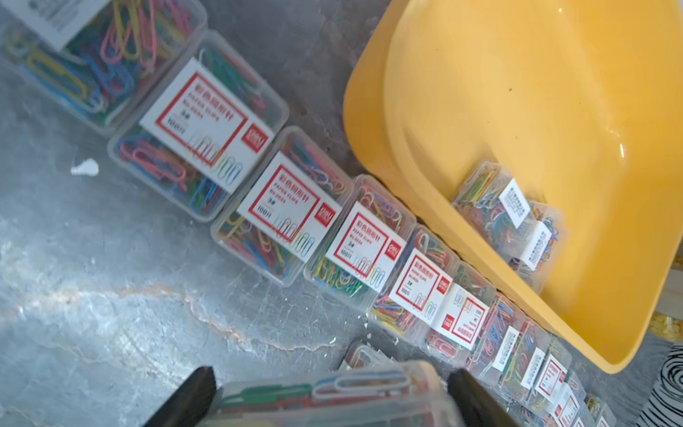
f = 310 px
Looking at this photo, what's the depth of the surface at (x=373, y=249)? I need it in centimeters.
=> 19.3 cm from the camera.
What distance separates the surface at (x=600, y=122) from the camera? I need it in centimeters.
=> Maybe 33.6 cm.
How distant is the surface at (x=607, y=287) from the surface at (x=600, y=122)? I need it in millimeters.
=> approx 160 mm
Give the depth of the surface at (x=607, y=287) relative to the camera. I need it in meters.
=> Looks like 0.324 m.
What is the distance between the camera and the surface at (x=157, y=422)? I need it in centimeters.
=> About 6.4 cm.
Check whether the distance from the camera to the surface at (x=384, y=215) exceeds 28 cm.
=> No.
